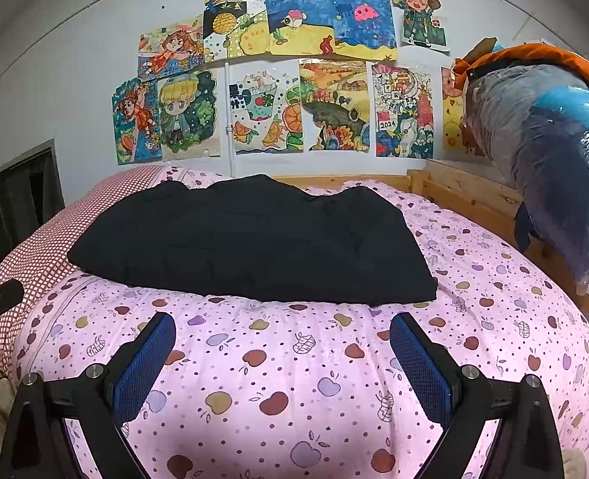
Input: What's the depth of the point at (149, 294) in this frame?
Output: About 283 millimetres.
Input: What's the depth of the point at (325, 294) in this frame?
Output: About 285 millimetres.
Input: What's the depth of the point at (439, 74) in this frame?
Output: About 810 millimetres.
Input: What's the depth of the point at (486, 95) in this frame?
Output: About 405 millimetres.
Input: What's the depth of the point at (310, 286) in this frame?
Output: About 286 millimetres.
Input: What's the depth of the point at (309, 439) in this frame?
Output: About 133 millimetres.
